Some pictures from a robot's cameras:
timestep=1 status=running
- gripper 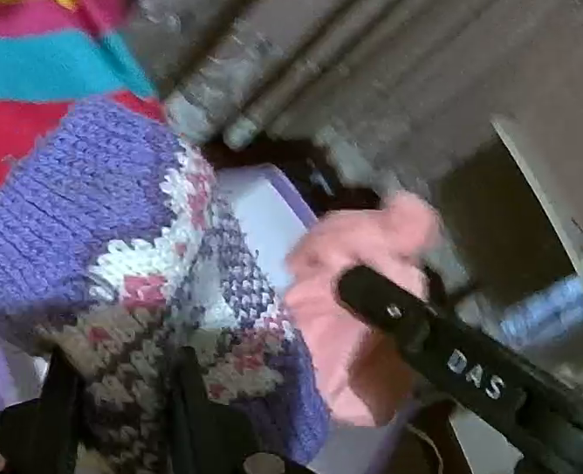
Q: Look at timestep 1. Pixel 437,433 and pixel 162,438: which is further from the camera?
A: Pixel 437,433
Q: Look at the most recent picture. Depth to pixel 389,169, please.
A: 1916 mm
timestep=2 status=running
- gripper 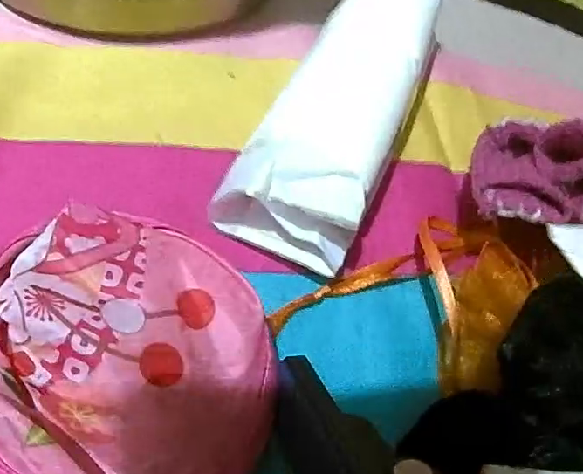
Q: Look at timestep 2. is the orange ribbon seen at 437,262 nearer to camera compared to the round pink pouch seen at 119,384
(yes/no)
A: No
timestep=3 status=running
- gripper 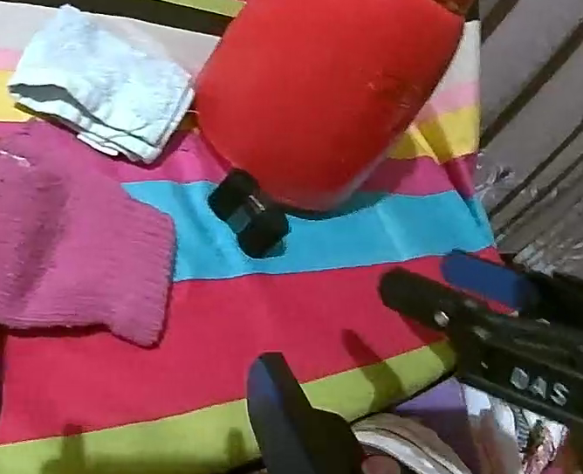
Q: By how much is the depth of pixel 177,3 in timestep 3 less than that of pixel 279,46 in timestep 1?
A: 637 mm
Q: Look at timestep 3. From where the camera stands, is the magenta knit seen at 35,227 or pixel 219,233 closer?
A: The magenta knit seen at 35,227
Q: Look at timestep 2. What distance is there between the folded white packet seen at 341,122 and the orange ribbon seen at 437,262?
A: 49 mm
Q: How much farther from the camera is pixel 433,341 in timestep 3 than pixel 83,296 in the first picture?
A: 283 mm
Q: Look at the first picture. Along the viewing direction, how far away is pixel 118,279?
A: 97 mm
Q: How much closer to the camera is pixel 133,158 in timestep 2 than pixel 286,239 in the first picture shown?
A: 324 mm
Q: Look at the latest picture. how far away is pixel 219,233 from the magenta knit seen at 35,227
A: 115 mm
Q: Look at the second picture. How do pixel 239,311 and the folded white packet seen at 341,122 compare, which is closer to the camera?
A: Pixel 239,311
